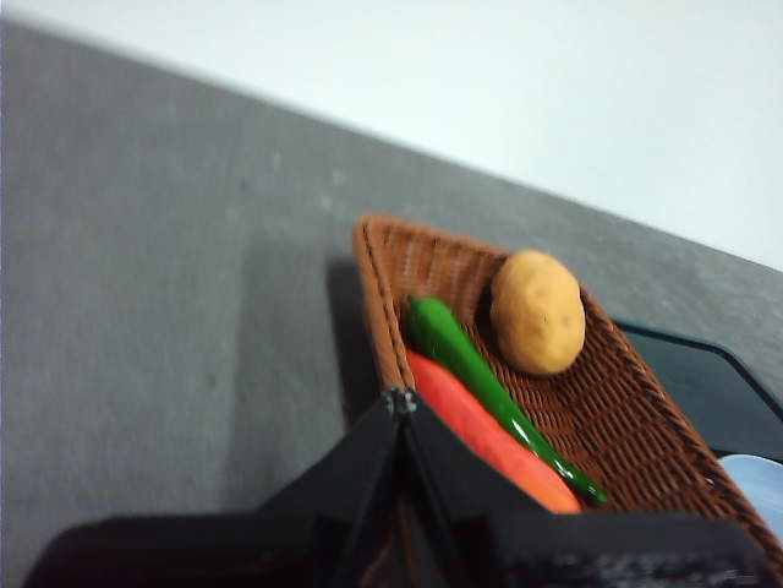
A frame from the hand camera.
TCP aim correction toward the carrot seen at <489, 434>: 44 mm right / 93 mm down
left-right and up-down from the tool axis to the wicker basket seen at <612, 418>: 134 mm right / 128 mm down
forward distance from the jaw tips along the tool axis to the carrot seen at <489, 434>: 133 mm
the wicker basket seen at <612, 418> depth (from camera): 357 mm
